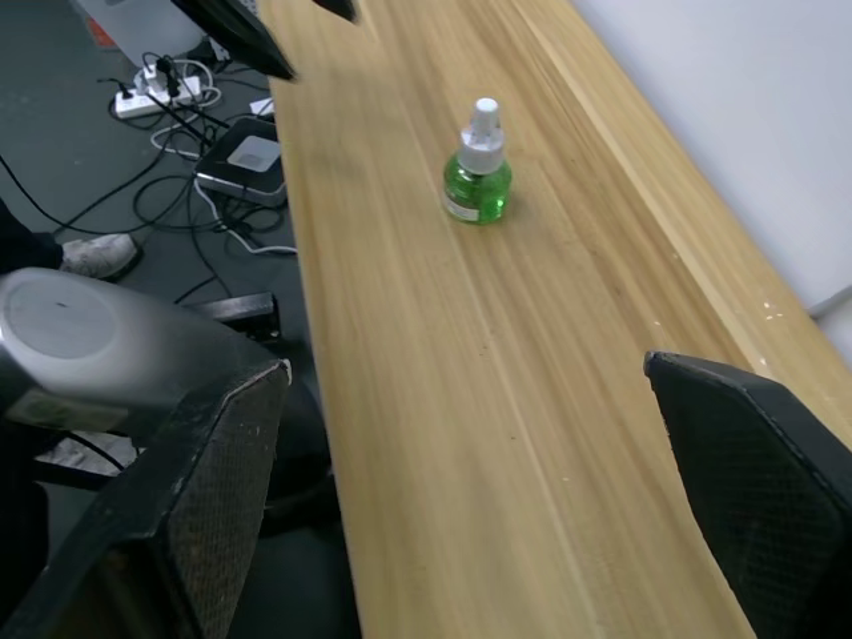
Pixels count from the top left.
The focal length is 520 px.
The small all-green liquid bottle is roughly 3.4 centimeters across.
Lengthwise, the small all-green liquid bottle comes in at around 7.3 centimeters.
